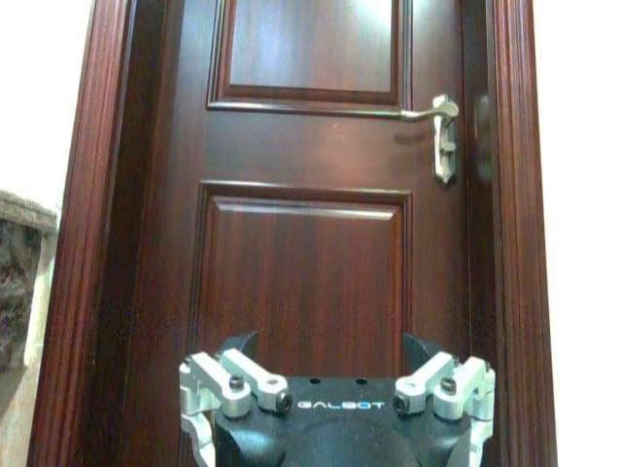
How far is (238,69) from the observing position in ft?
2.380

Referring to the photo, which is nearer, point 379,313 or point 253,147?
point 379,313

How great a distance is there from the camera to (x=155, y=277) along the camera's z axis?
65.9 centimetres

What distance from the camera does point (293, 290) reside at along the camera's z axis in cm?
65.7

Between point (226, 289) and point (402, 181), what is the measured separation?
16.25 inches

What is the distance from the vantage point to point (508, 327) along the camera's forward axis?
52.9 cm

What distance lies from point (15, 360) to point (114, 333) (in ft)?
0.454

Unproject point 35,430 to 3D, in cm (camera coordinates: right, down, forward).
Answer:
(-46.1, 23.8, 51.5)

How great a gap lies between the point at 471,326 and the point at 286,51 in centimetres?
60.2

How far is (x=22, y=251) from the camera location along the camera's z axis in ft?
1.698

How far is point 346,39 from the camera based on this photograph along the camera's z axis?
73.4 cm

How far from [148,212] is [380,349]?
1.759 feet

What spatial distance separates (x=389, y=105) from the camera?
709 millimetres

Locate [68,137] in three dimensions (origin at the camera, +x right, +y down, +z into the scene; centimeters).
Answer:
(-46.6, -14.0, 58.8)

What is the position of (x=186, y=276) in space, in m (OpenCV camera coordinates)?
(-0.274, 0.063, 0.661)

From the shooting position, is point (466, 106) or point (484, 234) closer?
point (484, 234)

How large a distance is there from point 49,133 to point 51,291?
224 mm

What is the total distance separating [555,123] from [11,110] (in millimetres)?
1041

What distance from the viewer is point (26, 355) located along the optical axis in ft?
1.766

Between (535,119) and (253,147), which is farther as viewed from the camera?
(253,147)

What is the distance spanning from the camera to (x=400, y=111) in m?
0.706
